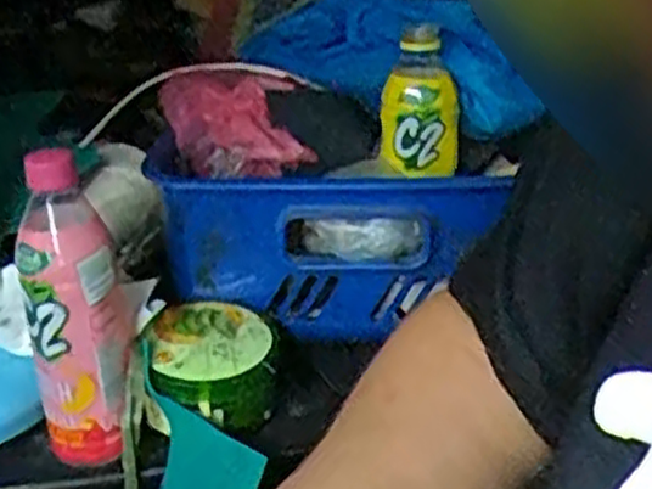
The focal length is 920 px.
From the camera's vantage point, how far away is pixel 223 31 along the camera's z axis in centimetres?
93.2

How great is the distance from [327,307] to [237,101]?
0.179 meters

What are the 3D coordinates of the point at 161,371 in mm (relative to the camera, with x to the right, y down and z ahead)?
(-108, 84, 598)

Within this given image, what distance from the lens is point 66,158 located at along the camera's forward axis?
0.536 m

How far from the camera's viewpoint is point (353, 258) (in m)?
0.652

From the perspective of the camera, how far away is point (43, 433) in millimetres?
640

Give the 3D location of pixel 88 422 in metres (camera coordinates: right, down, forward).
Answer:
(-0.153, 0.115, 0.584)

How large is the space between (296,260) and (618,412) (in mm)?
452

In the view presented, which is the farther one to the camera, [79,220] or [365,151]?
[365,151]

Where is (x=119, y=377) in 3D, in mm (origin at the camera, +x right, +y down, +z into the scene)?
(-134, 87, 592)

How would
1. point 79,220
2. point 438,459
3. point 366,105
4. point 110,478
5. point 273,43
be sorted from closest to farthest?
point 438,459
point 79,220
point 110,478
point 366,105
point 273,43

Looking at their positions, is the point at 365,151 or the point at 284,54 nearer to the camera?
the point at 365,151

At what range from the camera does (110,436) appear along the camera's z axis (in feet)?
1.965

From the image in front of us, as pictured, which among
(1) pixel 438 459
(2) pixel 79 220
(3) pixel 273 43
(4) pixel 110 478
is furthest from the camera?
(3) pixel 273 43

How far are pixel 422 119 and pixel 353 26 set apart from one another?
0.493 feet

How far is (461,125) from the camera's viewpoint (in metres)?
0.715

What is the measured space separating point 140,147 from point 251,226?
0.193 meters

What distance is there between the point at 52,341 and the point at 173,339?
95 mm

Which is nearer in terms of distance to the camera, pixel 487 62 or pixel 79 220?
pixel 79 220

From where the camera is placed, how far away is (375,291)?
678mm

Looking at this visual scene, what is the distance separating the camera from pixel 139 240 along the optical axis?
0.769m

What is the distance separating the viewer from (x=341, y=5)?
2.669 ft

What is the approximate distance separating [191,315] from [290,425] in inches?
4.17
